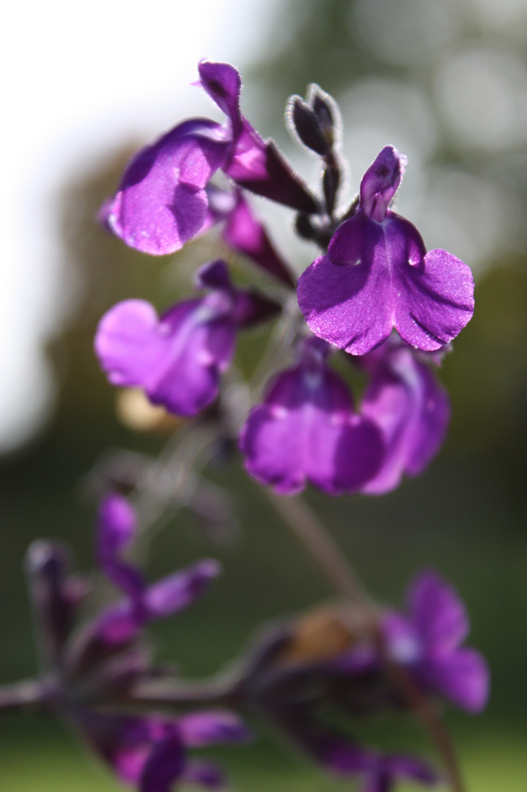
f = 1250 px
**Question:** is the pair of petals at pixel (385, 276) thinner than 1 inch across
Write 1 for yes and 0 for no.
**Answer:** 1

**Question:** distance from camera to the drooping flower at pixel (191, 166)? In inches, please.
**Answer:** 4

